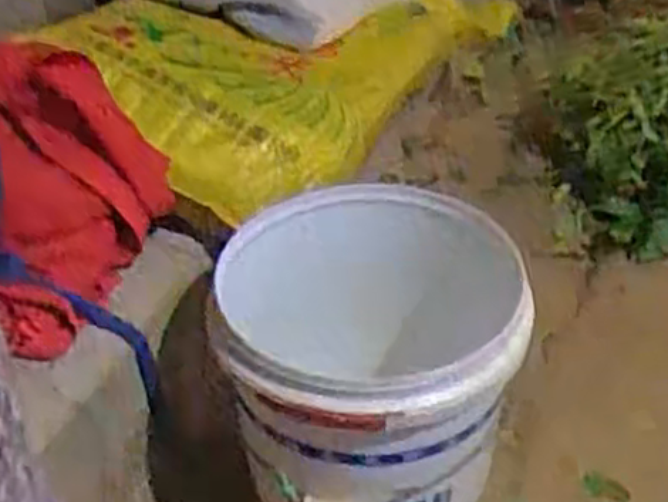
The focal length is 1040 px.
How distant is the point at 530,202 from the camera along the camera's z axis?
1329 mm

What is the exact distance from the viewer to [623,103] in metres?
1.299

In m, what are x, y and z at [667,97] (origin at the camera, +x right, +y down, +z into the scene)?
(0.416, -0.191, 1.300)

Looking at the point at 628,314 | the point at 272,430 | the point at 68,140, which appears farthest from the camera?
the point at 628,314

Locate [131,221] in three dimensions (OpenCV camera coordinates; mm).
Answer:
(-179, -26, 918)

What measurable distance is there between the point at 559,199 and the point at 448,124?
0.181m

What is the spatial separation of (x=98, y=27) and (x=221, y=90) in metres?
0.140

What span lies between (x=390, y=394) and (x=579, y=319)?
0.491 meters

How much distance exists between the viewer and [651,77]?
1.292 meters

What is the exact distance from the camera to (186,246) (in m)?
0.933

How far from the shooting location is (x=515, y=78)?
1318mm

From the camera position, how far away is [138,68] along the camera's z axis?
957mm

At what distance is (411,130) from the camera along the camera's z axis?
4.579 feet

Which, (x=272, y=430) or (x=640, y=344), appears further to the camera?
(x=640, y=344)

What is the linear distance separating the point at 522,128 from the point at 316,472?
2.208 feet

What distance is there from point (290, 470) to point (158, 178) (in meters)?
0.283

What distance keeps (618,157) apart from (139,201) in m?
0.645

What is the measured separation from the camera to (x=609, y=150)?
1298 millimetres

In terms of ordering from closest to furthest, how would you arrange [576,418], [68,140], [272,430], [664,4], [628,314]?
[272,430] < [68,140] < [576,418] < [628,314] < [664,4]

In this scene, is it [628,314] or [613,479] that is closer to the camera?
[613,479]

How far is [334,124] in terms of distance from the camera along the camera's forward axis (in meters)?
0.954

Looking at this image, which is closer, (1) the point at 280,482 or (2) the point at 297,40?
(1) the point at 280,482

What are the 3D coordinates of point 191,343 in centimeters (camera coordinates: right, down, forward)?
(-12.7, 8.2, 92.3)
